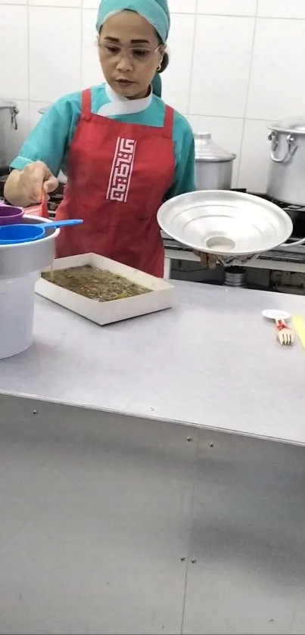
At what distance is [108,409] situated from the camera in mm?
660

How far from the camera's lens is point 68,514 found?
0.72 metres

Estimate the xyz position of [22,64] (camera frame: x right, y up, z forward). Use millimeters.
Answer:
(-443, 860, 1984)

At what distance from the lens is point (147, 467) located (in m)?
0.68

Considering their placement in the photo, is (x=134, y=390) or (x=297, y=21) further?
(x=297, y=21)

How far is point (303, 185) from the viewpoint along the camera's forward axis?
1603mm

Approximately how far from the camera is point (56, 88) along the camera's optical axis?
199cm

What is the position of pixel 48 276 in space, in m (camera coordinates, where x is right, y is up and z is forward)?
(-0.18, 0.07, 1.00)

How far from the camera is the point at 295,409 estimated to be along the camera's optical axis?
0.69 m

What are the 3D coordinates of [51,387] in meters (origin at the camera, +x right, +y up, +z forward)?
(-0.12, -0.08, 0.70)

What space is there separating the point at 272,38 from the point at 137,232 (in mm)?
935

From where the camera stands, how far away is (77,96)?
3.95 ft

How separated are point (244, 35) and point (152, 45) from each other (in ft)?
2.79

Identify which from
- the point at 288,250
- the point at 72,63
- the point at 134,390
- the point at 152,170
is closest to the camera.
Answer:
the point at 134,390

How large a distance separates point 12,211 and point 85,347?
213 mm

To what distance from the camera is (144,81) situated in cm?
115

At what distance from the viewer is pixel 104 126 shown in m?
1.21

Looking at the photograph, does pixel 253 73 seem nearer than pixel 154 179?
No

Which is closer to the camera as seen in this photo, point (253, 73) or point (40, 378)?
point (40, 378)

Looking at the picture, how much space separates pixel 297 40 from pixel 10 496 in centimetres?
163

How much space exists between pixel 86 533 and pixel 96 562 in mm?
41

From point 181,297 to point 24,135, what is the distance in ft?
4.21

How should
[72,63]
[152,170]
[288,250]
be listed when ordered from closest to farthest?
[152,170]
[288,250]
[72,63]
